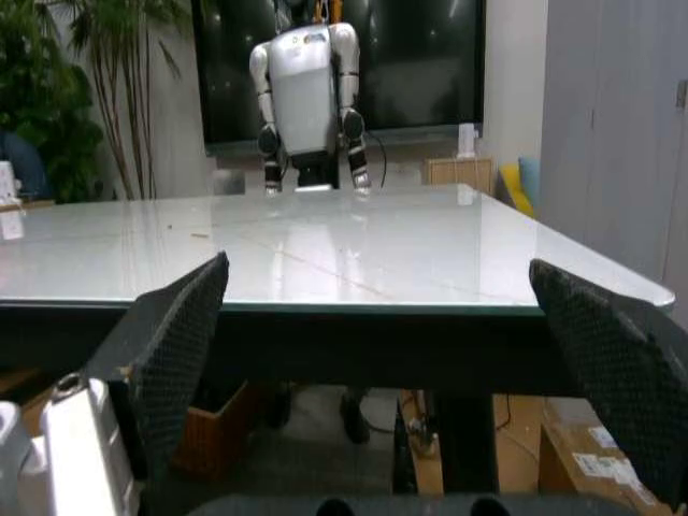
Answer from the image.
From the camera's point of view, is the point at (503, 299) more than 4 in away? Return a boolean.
true

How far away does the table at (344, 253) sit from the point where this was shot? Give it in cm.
Maybe 31.2 cm.

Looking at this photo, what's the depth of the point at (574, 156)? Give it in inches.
It's about 49.8 in away.

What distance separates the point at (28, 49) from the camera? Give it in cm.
About 231.8 cm.

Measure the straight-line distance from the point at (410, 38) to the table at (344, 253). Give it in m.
Estimated: 2.186 m.

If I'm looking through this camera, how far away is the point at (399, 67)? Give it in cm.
I'd say 222.1 cm.

